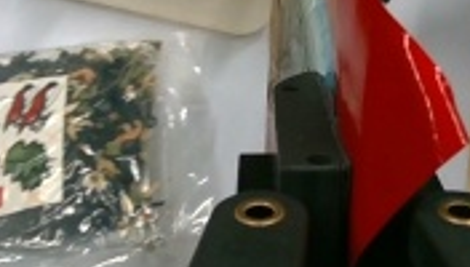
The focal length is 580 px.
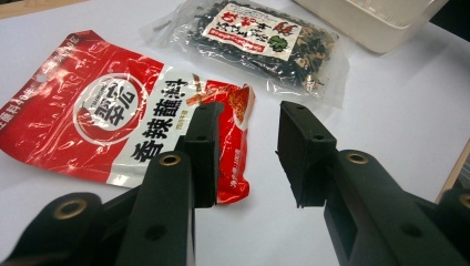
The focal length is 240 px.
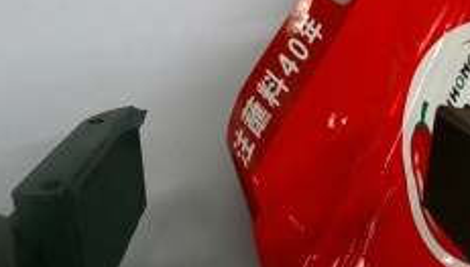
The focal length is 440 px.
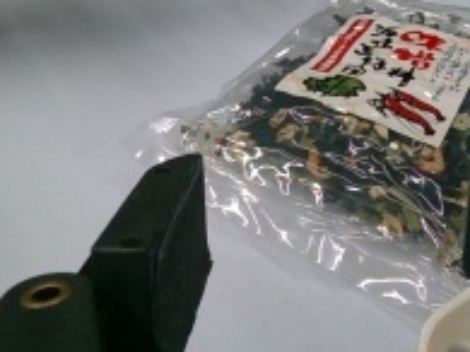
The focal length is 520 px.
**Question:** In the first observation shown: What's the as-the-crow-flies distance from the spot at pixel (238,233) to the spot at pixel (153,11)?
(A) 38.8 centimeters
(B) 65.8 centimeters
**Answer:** (A) 38.8 centimeters

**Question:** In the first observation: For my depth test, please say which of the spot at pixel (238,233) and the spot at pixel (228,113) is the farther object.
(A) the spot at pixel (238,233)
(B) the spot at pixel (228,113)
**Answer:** (B) the spot at pixel (228,113)

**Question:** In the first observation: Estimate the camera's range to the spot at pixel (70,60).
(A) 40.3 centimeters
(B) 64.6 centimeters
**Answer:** (A) 40.3 centimeters

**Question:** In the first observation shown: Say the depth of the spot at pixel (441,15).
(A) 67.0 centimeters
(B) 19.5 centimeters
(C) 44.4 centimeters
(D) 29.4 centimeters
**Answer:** (C) 44.4 centimeters

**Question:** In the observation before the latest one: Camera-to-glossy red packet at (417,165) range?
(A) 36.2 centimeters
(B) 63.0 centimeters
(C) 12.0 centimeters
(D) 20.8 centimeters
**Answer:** (C) 12.0 centimeters

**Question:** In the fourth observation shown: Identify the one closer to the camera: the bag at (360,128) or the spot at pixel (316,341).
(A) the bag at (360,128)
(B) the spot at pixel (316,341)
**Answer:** (B) the spot at pixel (316,341)

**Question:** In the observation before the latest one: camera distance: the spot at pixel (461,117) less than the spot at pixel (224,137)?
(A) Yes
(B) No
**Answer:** (A) Yes

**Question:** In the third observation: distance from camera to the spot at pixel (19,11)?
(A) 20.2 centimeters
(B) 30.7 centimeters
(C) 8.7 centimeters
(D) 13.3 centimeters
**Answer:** (D) 13.3 centimeters

